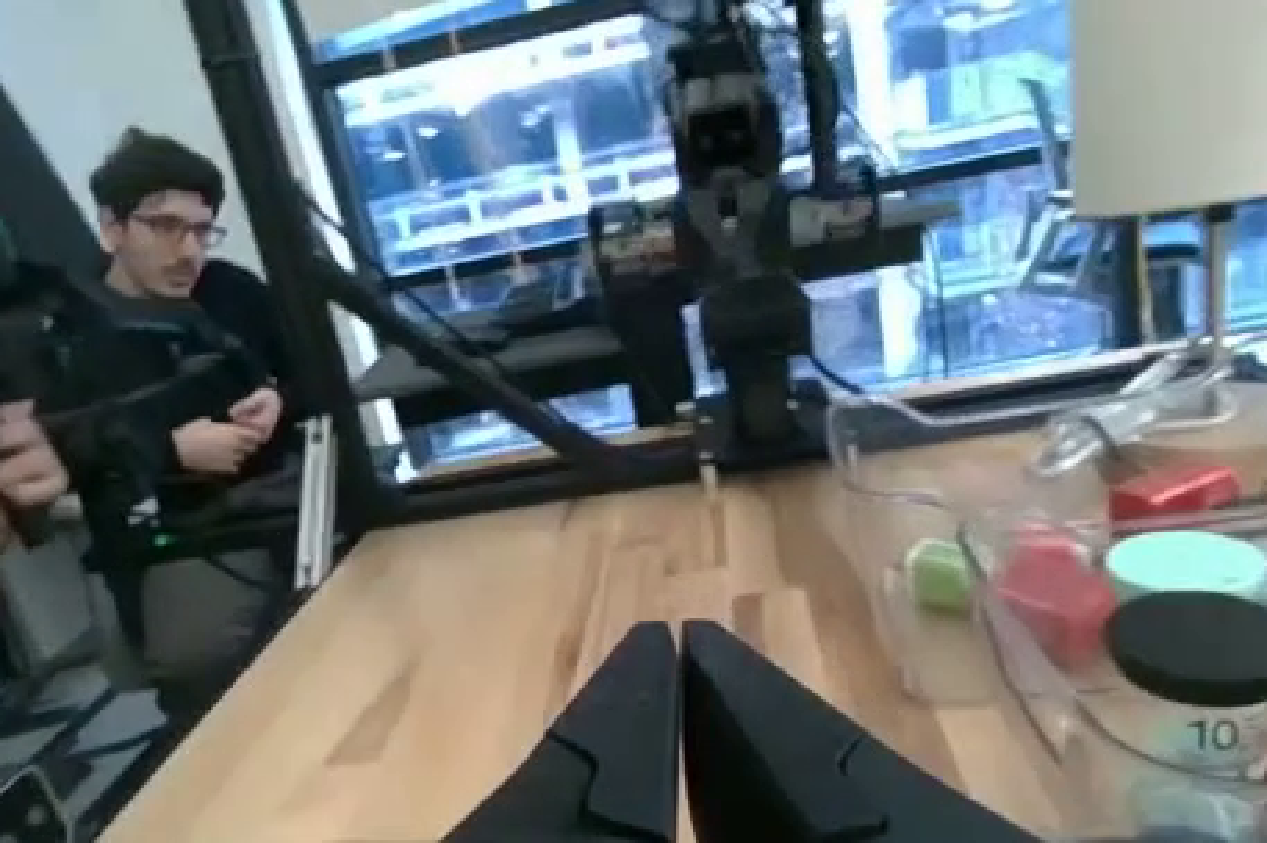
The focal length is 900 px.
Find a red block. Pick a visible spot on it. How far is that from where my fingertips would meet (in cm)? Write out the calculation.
Where the fingertips would meet: pixel (692, 652), depth: about 10.9 cm
Red block: pixel (1176, 489), depth: about 45.3 cm
Forward = object depth - fingertip depth = 45.3 - 10.9 = 34.4 cm
Right of the fingertips: about 28.0 cm
Down from the fingertips: about -2.3 cm
Straight-line distance = sqrt(forward^2 + right^2 + down^2) = sqrt(34.4^2 + 28.0^2 + (-2.3)^2) = 44.4 cm
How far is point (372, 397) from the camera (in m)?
0.812
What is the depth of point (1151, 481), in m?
0.466
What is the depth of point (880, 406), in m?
0.740
